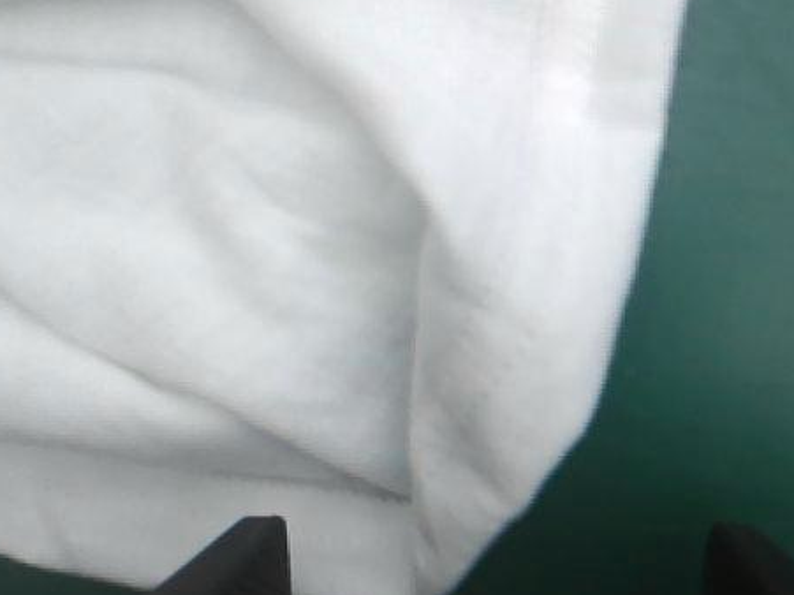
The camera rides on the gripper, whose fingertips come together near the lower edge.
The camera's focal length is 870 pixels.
Relative to the jaws and in their own frame, the fabric at (282, 236) is 3.2 cm left, 4.4 cm up and 2.3 cm forward.
